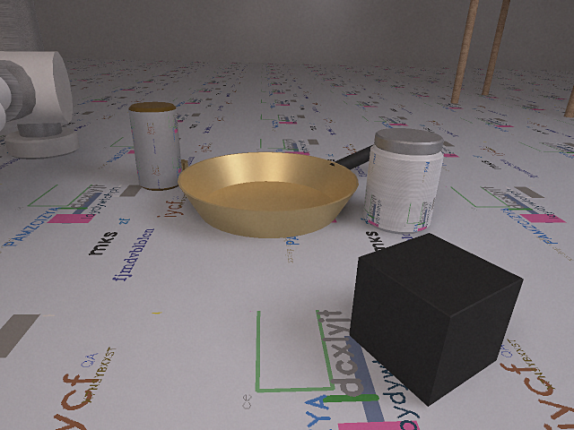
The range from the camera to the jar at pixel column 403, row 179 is 44 centimeters.
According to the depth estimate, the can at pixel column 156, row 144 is 55 centimeters from the camera.
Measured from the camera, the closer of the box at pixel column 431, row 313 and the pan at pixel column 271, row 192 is the box.
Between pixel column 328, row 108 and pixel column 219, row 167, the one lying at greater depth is pixel column 328, row 108.
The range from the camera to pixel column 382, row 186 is 46 centimeters.
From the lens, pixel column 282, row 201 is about 55 centimeters away.
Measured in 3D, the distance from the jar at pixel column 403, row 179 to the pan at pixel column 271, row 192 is 21 centimeters.
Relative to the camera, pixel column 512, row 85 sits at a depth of 222 centimeters.
